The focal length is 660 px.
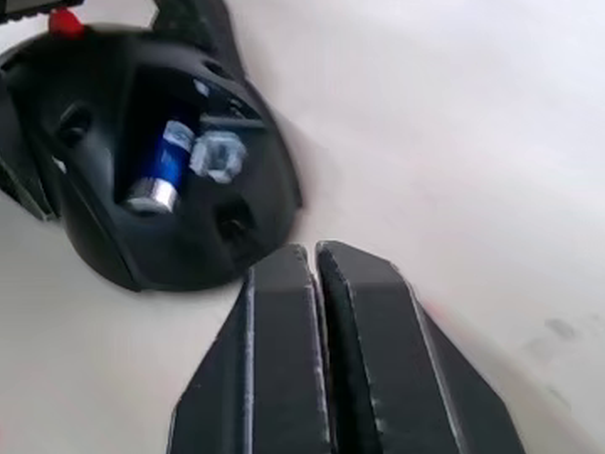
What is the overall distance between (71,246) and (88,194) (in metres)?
0.022

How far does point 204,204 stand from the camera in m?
0.158

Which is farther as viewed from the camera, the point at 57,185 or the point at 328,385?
the point at 57,185

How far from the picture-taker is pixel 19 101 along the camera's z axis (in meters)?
0.165

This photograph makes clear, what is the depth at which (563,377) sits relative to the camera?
141mm

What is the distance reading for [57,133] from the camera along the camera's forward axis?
0.158m

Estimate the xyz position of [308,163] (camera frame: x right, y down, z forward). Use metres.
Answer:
(0.001, -0.018, 0.191)

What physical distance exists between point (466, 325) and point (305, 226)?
49mm

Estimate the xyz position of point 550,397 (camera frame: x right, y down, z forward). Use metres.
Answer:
(0.050, 0.035, 0.138)

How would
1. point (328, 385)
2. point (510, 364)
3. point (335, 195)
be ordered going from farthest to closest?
point (335, 195) → point (510, 364) → point (328, 385)

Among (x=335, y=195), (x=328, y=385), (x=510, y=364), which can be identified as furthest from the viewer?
(x=335, y=195)

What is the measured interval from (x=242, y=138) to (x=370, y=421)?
113mm

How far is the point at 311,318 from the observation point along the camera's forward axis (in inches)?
2.93

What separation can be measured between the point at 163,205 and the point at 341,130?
0.067m

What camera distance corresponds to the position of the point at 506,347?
0.481 feet

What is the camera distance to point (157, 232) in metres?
0.154

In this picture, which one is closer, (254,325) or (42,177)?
(254,325)

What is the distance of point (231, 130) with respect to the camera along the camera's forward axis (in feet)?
0.545

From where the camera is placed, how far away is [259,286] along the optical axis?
8.0 cm

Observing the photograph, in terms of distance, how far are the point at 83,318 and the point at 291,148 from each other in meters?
0.078

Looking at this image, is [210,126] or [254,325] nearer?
[254,325]

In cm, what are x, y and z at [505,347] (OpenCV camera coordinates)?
(4.4, 2.6, 14.7)
